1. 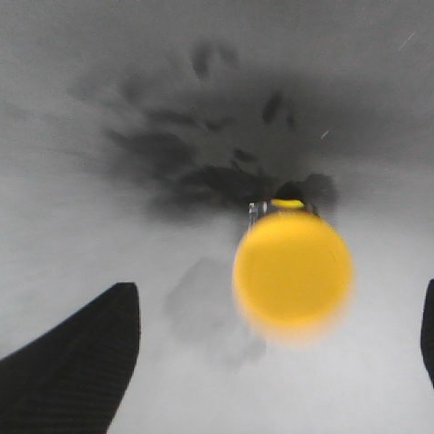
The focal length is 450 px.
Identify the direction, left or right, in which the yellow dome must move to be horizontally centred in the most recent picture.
Left.
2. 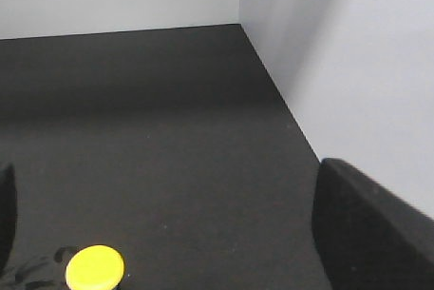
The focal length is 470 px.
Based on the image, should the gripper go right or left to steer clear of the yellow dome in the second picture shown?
Right.
